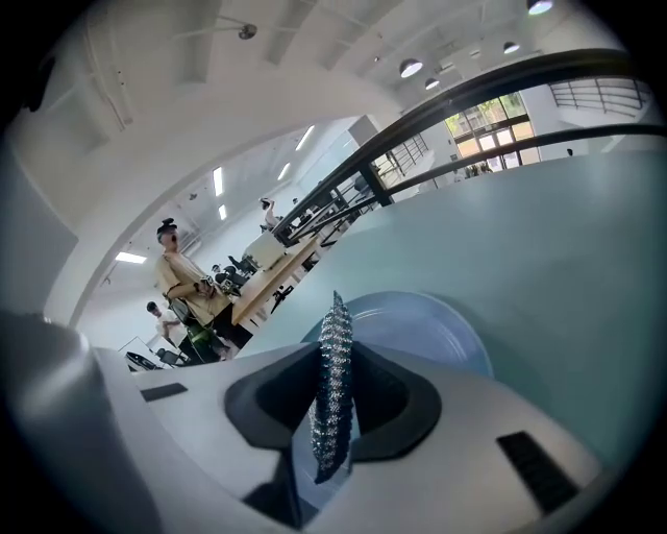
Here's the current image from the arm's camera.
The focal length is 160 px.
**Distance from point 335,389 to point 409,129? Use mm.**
about 723 mm

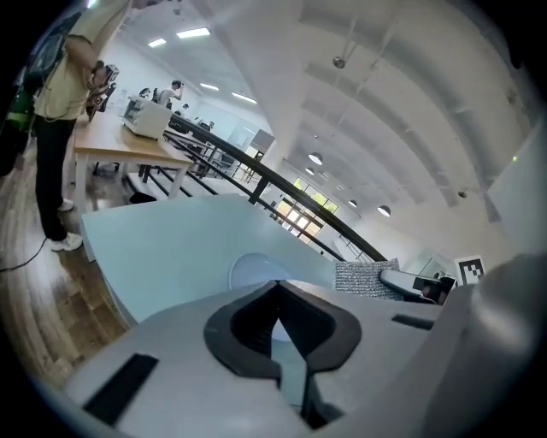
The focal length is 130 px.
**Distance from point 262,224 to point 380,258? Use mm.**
about 1052 mm

